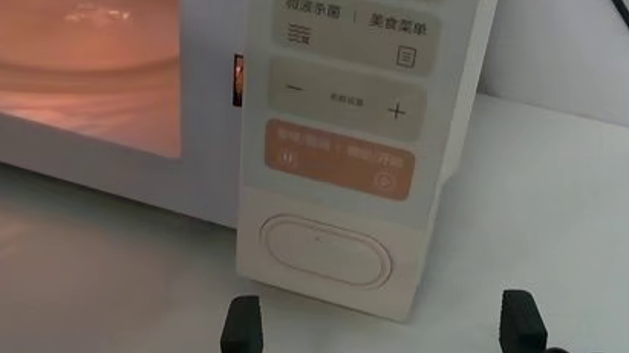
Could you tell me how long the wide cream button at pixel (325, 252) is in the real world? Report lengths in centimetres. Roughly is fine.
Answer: 6 centimetres
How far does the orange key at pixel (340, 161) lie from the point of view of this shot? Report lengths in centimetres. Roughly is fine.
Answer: 23 centimetres
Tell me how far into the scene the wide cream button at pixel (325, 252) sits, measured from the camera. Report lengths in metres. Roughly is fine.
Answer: 0.26 metres
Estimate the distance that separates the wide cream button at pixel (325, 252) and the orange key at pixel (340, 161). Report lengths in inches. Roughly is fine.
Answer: 2 inches
